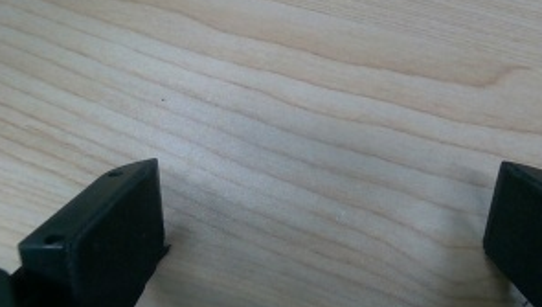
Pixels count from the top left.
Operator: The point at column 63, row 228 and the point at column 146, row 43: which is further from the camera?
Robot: the point at column 146, row 43
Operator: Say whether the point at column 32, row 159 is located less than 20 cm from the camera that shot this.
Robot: yes
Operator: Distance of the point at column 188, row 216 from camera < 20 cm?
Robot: yes
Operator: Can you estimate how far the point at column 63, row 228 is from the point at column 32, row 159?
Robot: about 6.5 cm
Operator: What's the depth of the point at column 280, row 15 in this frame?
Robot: about 13.9 cm
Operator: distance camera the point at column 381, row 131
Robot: about 11.5 cm
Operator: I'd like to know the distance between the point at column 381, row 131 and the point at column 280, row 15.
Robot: about 5.6 cm
